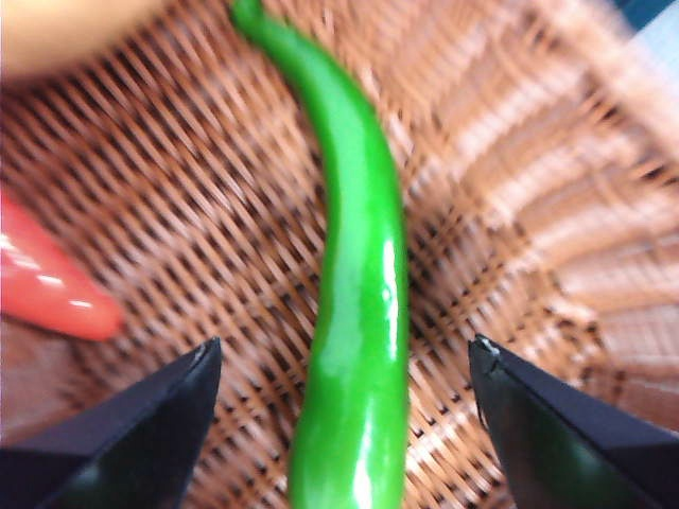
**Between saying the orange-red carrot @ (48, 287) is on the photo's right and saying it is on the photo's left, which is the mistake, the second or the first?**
The first

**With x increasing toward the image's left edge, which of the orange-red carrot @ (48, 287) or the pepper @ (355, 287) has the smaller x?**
The pepper

